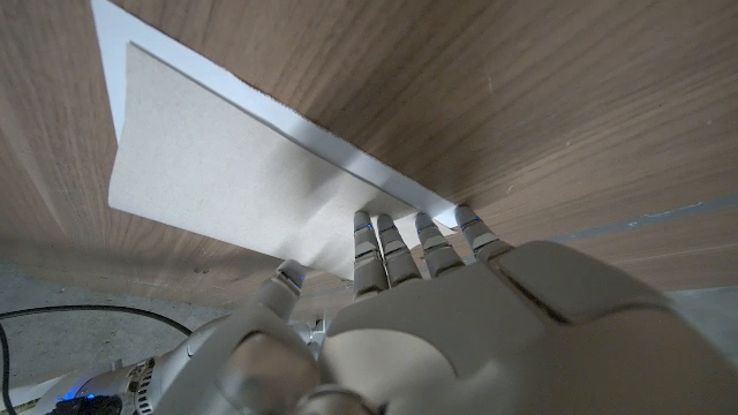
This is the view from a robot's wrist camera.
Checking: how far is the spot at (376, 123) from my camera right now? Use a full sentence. The range from the camera to the spot at (376, 123) is 12.7 centimetres.
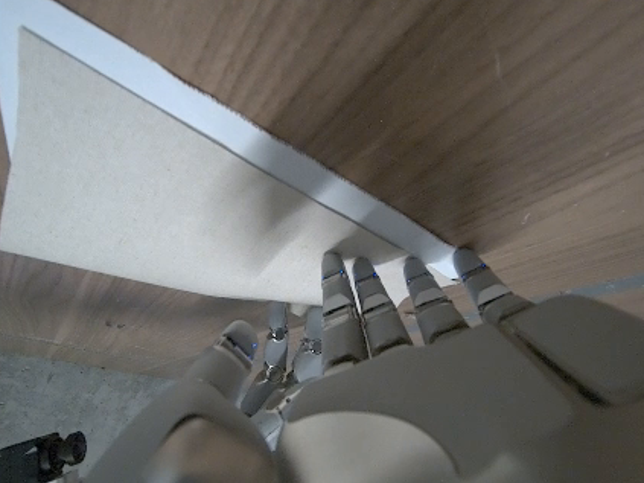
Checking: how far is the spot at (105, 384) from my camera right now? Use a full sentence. The range from the camera to the spot at (105, 384) is 81.6 centimetres.
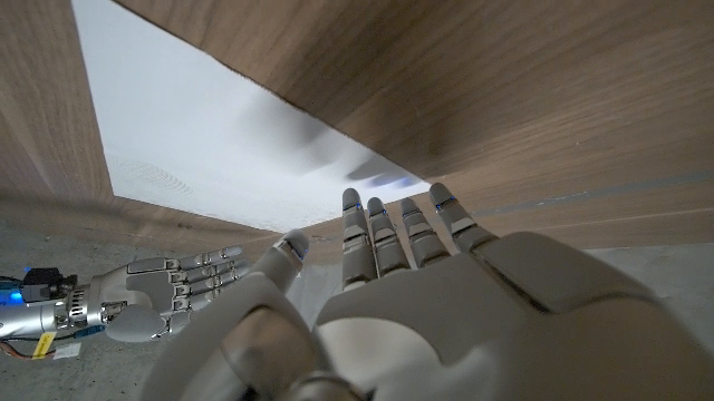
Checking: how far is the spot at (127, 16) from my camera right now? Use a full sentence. The range from the camera to the spot at (127, 16) is 9.6 centimetres.
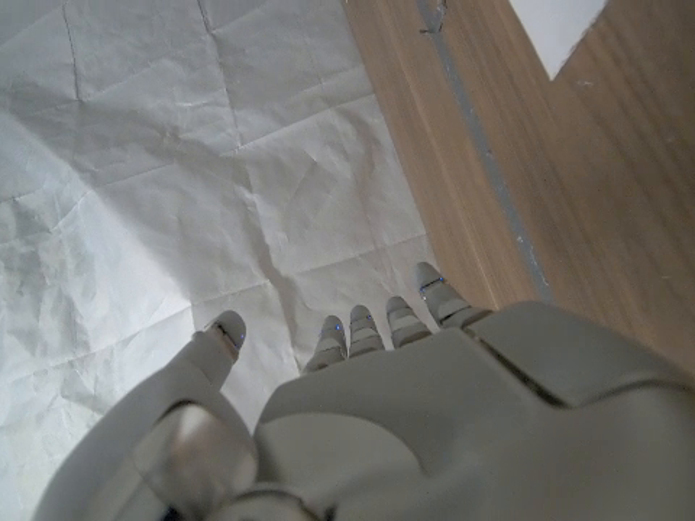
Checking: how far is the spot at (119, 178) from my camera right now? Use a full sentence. The range from the camera to the spot at (119, 178) is 50.6 centimetres.
